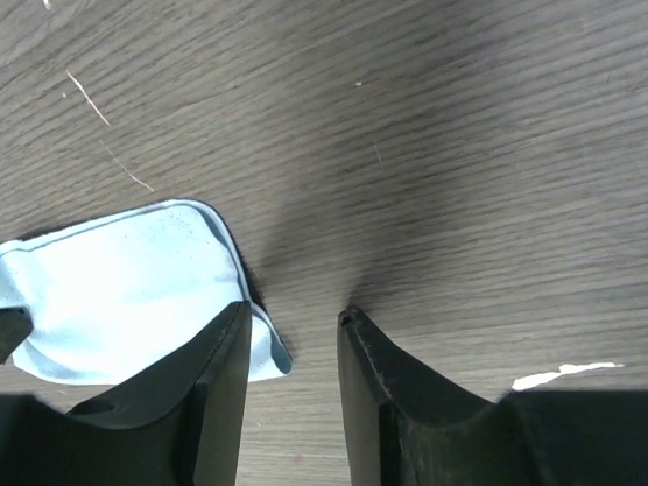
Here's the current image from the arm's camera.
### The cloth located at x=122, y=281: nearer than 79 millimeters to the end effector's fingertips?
Yep.

